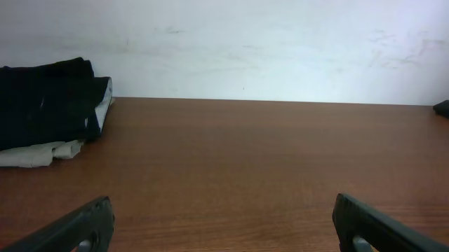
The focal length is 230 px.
[request] Which way should the end effector shift to line up with the white garment at (35, 156), left or right?
[reply] left
[request] By how much should the gripper move forward to bring its tips level with the white garment at (35, 156) (centimetres)? Digits only.
[reply] 21.5
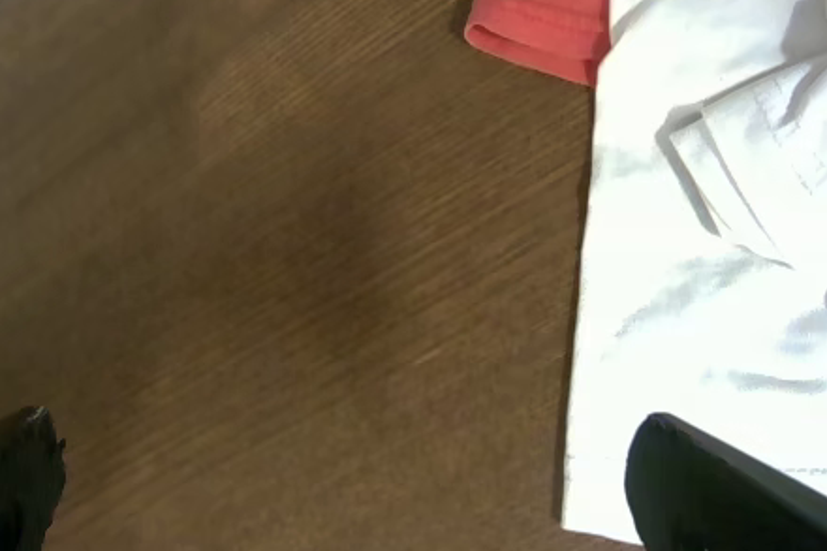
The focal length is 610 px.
[request] Which way should the end effector shift to line up with the white garment at (765, 326), left or right?
[reply] right
[request] By how much should the gripper move forward to bring its tips level with the white garment at (765, 326) (centimetres)? Digits only.
[reply] 7.1
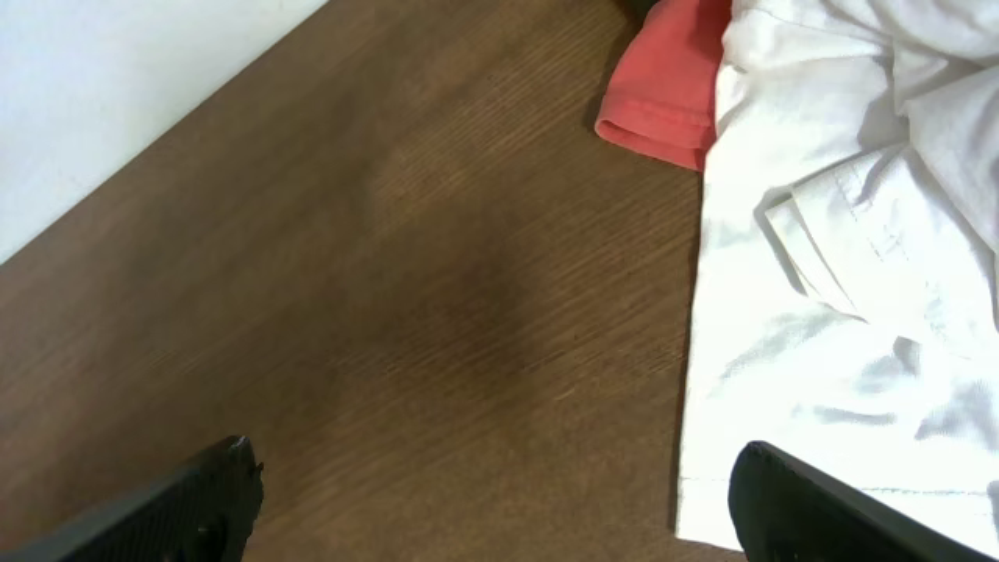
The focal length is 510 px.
[request] Which way should the end effector shift to line up with the red garment at (657, 110), left or right?
[reply] right
[request] By how much should the gripper move forward to bring its tips level with the white garment at (851, 219) (centimetres)? Digits only.
[reply] 8.7
